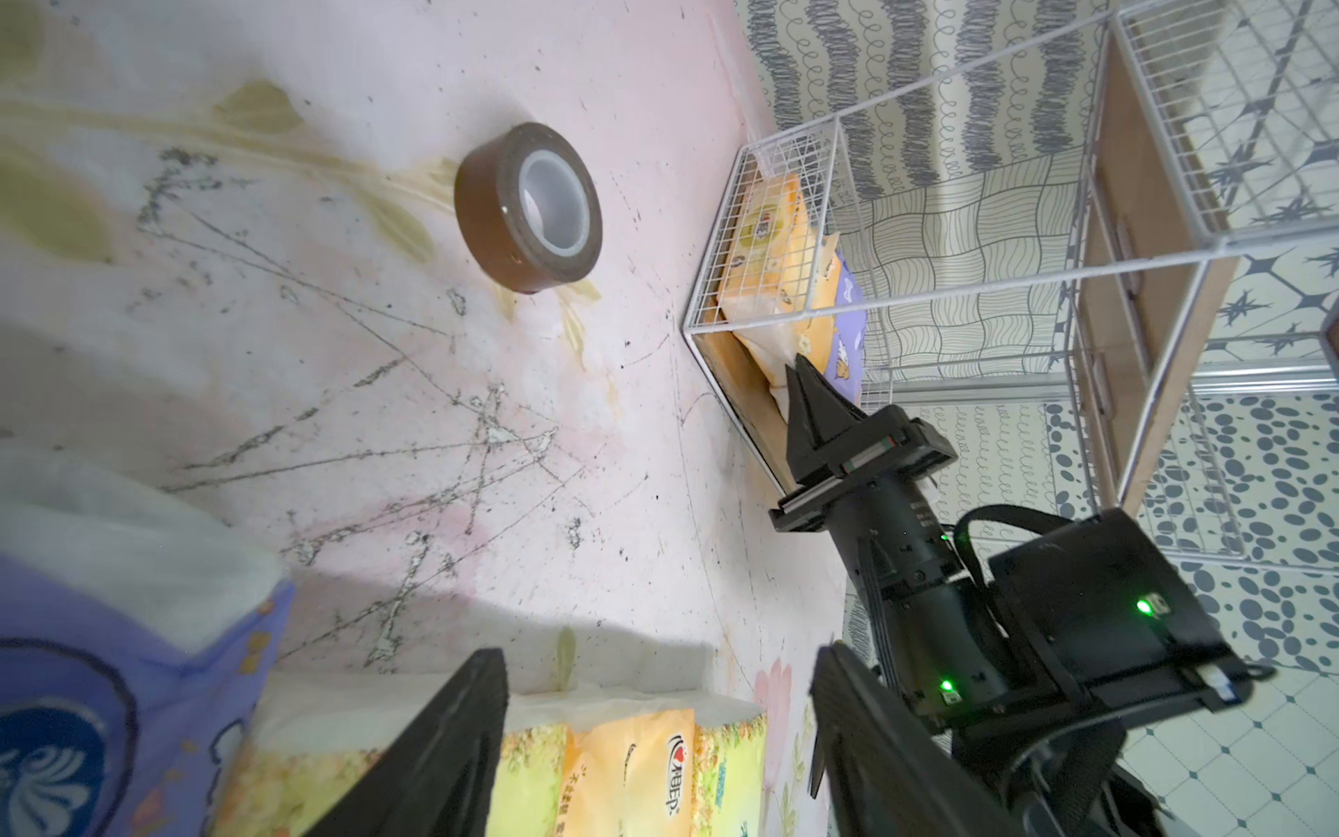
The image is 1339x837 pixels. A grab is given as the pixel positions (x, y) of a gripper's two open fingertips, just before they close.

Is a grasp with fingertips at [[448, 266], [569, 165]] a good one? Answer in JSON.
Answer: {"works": true}

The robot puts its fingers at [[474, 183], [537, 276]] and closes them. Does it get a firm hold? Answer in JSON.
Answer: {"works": false, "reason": "too_narrow"}

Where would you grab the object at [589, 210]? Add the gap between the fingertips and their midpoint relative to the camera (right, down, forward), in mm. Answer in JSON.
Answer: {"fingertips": [[478, 107], [560, 312]], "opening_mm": 79, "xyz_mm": [-58, -74, 197]}

